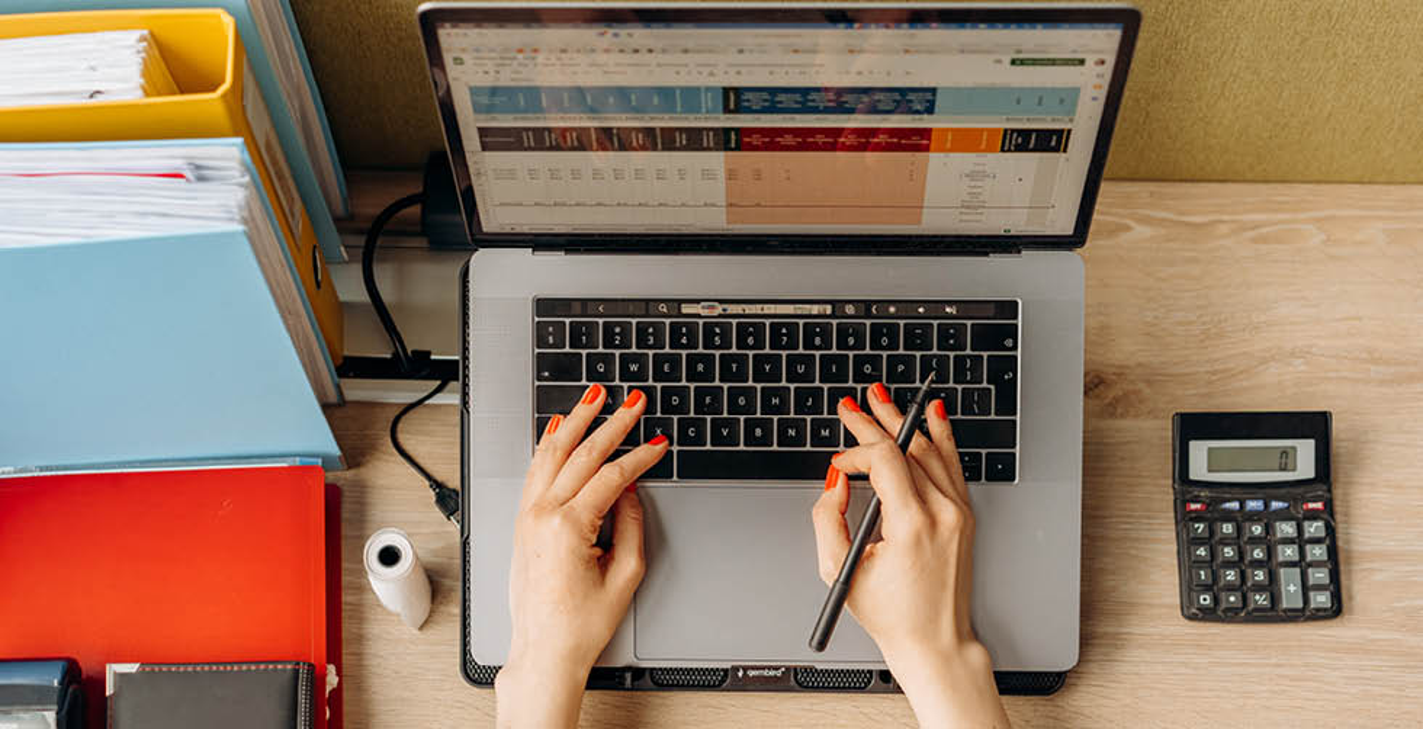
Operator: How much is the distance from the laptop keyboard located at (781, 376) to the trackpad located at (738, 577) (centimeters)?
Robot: about 11.5 cm
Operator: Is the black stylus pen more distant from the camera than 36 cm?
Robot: yes
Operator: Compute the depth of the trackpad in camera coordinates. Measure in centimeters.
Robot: about 75.7 cm
